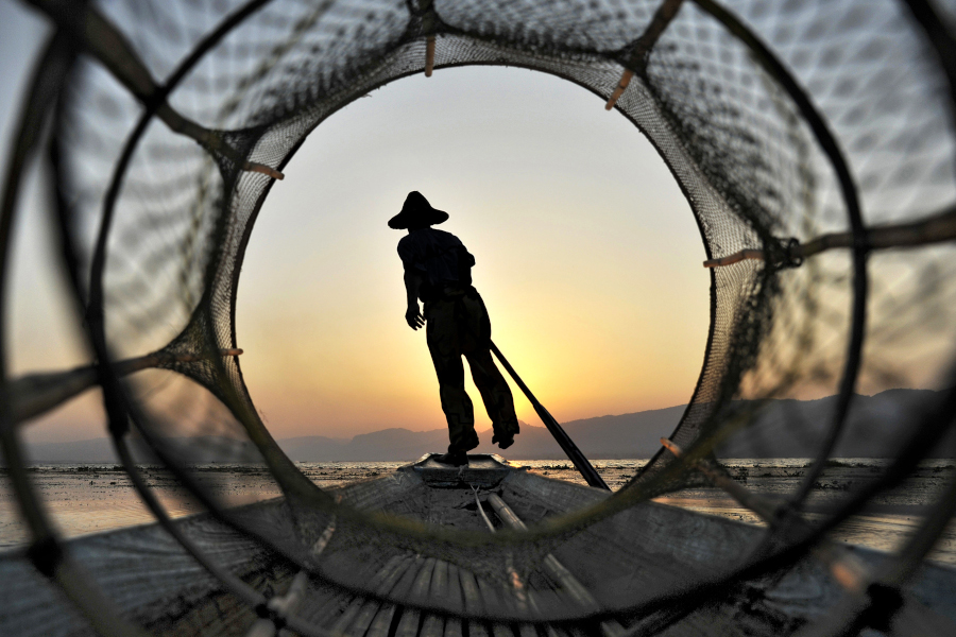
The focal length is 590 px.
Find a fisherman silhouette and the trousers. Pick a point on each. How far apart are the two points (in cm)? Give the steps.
Fisherman silhouette: at (453, 327), depth ≈ 363.3 cm
Trousers: at (473, 343), depth ≈ 376.4 cm
Difference in the image plane ≈ 16.0 cm
Depth difference = 376.4 - 363.3 = 13.1 cm
Straight-line distance = sqrt(difference in the image plane^2 + depth difference^2) = sqrt(16.0^2 + 13.1^2) = 20.7 cm
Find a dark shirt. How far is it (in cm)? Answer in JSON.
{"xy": [436, 259], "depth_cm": 363.3}
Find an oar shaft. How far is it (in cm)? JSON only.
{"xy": [555, 428], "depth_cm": 410.6}
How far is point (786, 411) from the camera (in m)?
1.670
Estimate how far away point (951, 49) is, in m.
1.104
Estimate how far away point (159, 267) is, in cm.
170.8
